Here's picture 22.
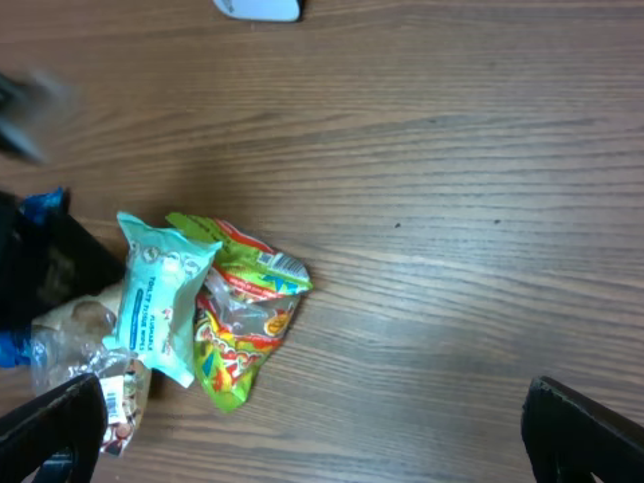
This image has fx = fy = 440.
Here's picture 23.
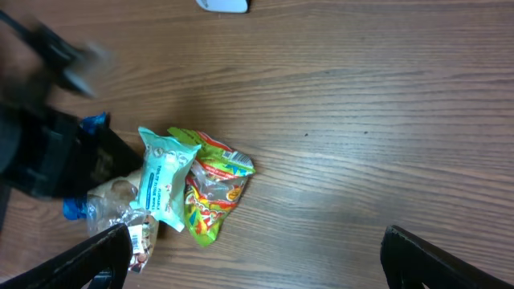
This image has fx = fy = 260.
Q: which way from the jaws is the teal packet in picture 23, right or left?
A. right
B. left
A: B
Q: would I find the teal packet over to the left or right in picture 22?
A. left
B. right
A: A
